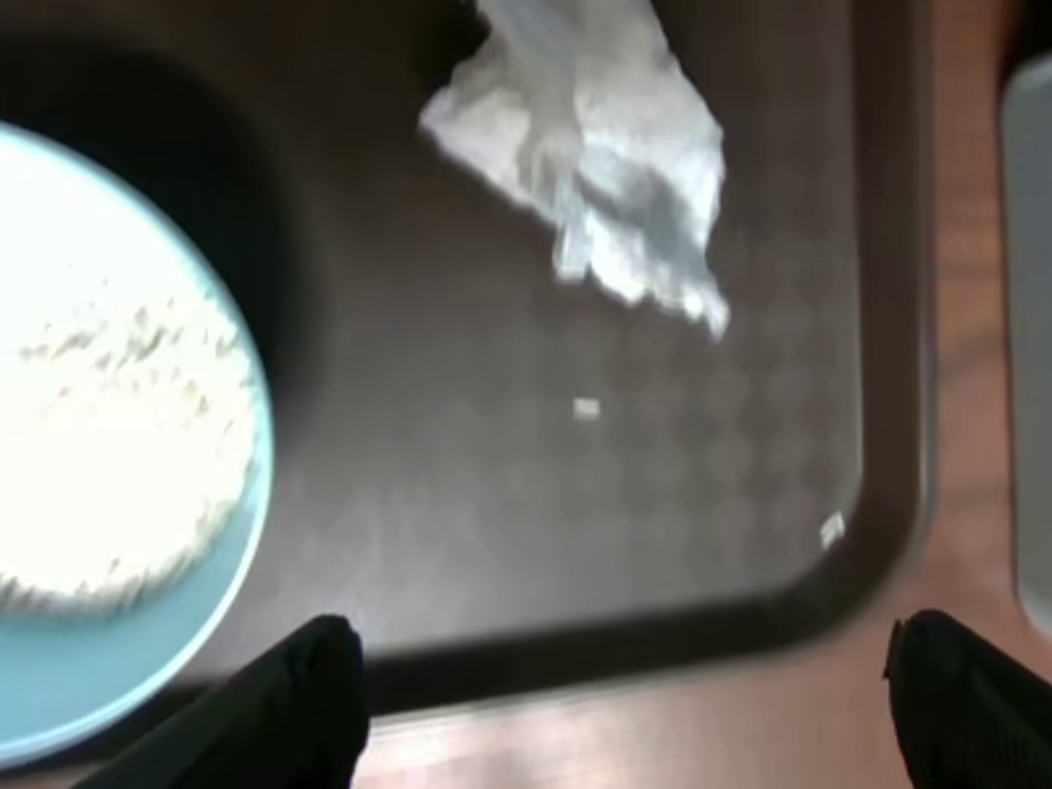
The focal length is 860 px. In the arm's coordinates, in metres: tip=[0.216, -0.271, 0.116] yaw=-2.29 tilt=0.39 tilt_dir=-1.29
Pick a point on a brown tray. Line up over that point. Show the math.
Brown tray: at (222, 27)
Where the gripper would land: (510, 426)
Offset right in the image ≈ -0.064 m
Offset up in the image ≈ 0.094 m
Image right, in the arm's axes = (cos(yaw), sin(yaw)) = (cos(-2.29), sin(-2.29)) = (-0.659, -0.752)
Image up, in the arm's axes = (-sin(yaw), cos(yaw)) = (0.752, -0.659)
Move = offset right * image right + offset up * image up = -0.064 * (-0.659, -0.752) + 0.094 * (0.752, -0.659) = (0.113, -0.014) m
Target = tip + move = (0.216, -0.271) + (0.113, -0.014) = (0.329, -0.285) m
Length of the move = sqrt(0.113^2 + (-0.014)^2) = 0.114 m
Lined up already (within 0.02 m)? 0.114 >= 0.02, so no
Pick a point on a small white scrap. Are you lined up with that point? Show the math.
Small white scrap: at (572, 117)
Where the gripper would land: (510, 426)
Offset right in the image ≈ 0.011 m
Offset up in the image ≈ 0.072 m
Image right, in the arm's axes = (cos(yaw), sin(yaw)) = (cos(-2.29), sin(-2.29)) = (-0.659, -0.752)
Image up, in the arm's axes = (-sin(yaw), cos(yaw)) = (0.752, -0.659)
Move = offset right * image right + offset up * image up = 0.011 * (-0.659, -0.752) + 0.072 * (0.752, -0.659) = (0.047, -0.056) m
Target = tip + move = (0.216, -0.271) + (0.047, -0.056) = (0.263, -0.327) m
Length of the move = sqrt(0.047^2 + (-0.056)^2) = 0.073 m
Lined up (within 0.02 m)? 0.073 >= 0.02, so no
